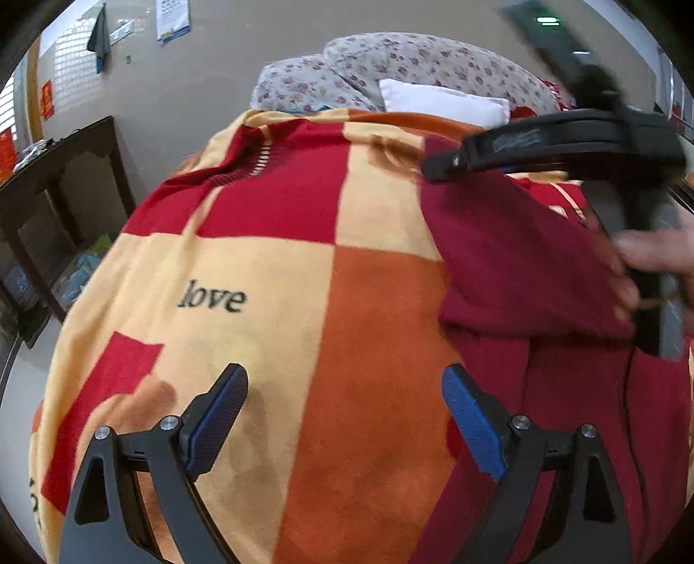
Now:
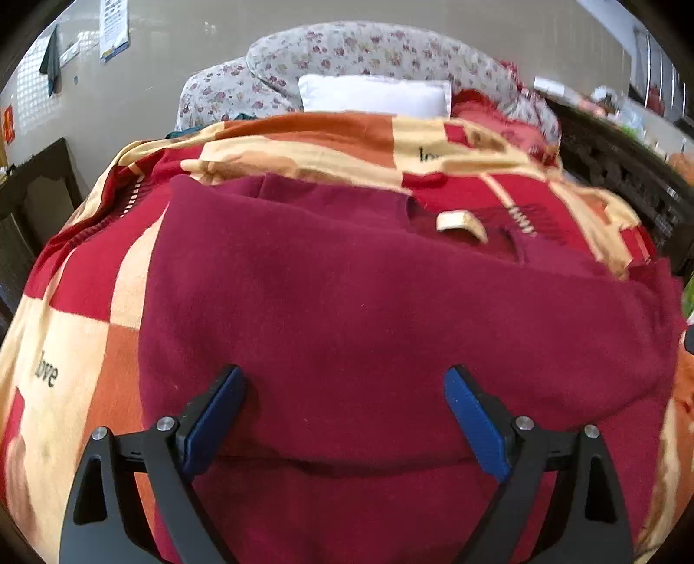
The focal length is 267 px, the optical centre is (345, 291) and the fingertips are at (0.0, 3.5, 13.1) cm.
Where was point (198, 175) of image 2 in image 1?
[363, 145]
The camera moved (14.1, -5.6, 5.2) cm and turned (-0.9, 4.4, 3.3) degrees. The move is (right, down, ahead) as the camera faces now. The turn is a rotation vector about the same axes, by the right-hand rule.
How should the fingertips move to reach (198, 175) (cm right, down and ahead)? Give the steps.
Same point in image 1: (363, 145)
Lens distortion: too large to triangulate
Depth by eye ≈ 21.9 cm
Right of the camera ≈ -14.8 cm
Down from the camera ≈ -11.7 cm
Offset = (right, down, depth) − fingertips = (-14.8, -11.7, 21.9) − (0.0, 3.5, 13.1) = (-14.8, -15.2, 8.8) cm
Would the fingertips close on that exact spot? no
